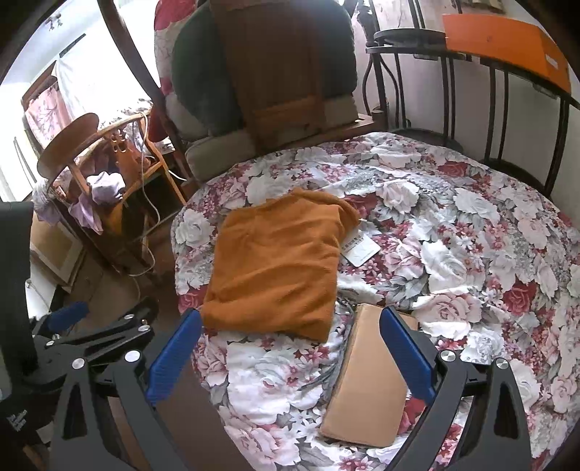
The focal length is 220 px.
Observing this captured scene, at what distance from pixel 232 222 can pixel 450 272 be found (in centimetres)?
32.6

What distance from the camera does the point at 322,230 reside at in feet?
0.875

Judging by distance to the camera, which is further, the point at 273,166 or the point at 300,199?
the point at 273,166

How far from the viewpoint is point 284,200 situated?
301mm

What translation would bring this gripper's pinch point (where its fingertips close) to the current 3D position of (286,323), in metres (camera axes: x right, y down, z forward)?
(-0.006, 0.046, 0.094)

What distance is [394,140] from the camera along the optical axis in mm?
451

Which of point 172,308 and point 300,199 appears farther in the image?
point 172,308

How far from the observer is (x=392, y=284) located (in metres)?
0.264

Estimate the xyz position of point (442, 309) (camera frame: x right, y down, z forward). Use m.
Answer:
(0.200, 0.086, 0.236)

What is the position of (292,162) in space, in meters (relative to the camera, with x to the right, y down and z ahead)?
(0.002, -0.156, 0.397)

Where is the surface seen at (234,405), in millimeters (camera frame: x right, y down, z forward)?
(-60, 170, 183)

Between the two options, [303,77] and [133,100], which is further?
[133,100]

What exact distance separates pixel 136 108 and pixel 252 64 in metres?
0.848

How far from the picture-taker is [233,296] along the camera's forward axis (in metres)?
0.254

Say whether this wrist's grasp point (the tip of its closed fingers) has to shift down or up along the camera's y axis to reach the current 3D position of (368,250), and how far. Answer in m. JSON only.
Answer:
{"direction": "up", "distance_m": 0.029}

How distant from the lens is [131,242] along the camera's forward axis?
0.841 m

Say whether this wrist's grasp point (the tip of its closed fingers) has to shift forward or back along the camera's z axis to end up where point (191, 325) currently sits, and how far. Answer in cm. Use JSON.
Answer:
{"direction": "back", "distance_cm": 3.5}

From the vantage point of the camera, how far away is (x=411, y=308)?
0.245 m

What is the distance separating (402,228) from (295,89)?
0.347 metres

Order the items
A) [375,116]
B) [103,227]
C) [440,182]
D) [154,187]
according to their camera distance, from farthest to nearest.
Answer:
[154,187], [103,227], [375,116], [440,182]

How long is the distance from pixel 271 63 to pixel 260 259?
1.221 feet

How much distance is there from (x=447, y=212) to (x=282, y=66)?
403 millimetres

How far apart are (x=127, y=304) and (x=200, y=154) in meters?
0.916

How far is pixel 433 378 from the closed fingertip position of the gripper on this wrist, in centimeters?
8.9

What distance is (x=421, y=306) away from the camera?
24.3 centimetres

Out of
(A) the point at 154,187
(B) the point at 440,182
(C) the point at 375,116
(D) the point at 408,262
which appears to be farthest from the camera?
(A) the point at 154,187

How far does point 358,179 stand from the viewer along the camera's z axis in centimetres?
35.7
